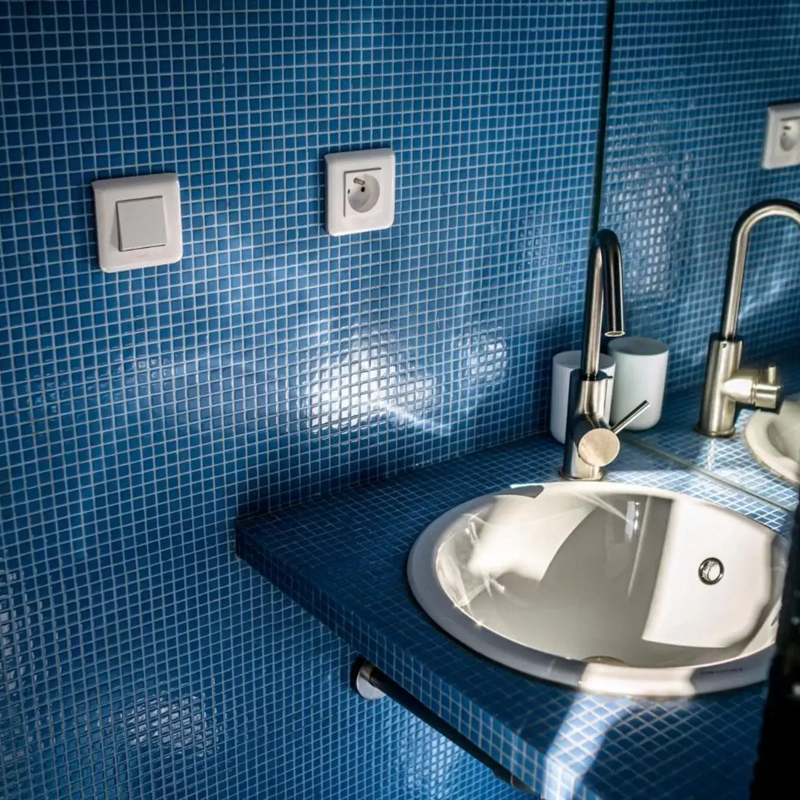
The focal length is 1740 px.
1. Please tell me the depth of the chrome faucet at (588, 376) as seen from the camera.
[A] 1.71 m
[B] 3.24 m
[A] 1.71 m
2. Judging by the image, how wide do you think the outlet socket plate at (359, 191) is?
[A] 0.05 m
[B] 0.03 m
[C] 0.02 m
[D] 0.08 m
[D] 0.08 m
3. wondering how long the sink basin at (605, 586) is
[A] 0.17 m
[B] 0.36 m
[B] 0.36 m
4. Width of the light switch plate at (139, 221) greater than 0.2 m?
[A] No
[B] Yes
[A] No
